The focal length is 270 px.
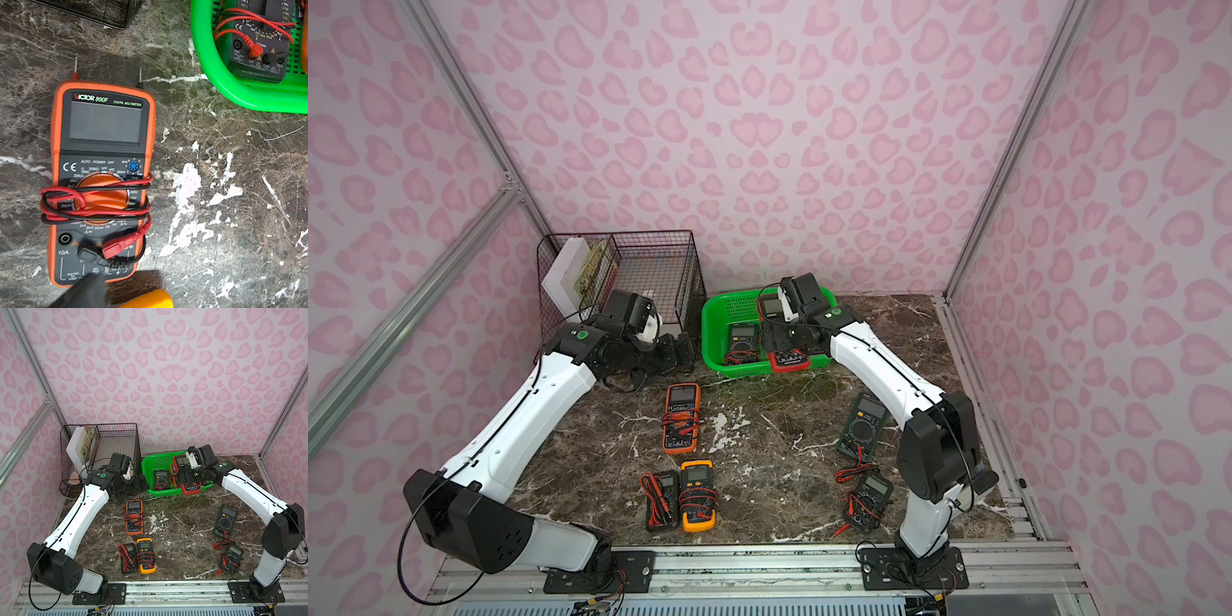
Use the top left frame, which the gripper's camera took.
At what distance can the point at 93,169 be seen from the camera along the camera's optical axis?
0.841ft

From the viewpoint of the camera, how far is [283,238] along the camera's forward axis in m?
0.35

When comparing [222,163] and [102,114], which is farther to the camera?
[222,163]

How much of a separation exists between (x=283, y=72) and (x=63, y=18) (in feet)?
0.72

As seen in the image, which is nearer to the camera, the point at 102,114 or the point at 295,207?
the point at 102,114

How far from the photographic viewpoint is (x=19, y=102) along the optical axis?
281 mm

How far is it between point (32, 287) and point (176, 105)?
21.2cm

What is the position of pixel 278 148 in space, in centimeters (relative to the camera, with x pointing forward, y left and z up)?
(32.9, -16.2, 0.6)

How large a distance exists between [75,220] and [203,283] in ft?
0.58

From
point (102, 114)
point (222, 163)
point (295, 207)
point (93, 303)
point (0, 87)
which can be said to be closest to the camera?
point (93, 303)

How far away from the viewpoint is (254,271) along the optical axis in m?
0.35

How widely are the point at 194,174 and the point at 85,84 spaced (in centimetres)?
14.4

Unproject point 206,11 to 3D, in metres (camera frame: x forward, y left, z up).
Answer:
(0.200, -0.039, 0.102)

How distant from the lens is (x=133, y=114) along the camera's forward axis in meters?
0.26

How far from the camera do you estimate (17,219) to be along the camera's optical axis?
0.30 meters

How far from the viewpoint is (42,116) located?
28.5cm

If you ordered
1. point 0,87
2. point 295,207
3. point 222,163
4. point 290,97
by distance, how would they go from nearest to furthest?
1. point 290,97
2. point 0,87
3. point 222,163
4. point 295,207

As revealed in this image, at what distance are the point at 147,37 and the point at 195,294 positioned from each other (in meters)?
0.28

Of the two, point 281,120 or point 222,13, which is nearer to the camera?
point 222,13

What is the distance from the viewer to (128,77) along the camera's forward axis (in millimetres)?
290

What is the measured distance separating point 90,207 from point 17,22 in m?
0.16

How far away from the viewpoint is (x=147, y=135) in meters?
0.26

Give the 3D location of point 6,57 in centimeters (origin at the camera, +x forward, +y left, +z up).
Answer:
(27.4, 11.9, 7.9)
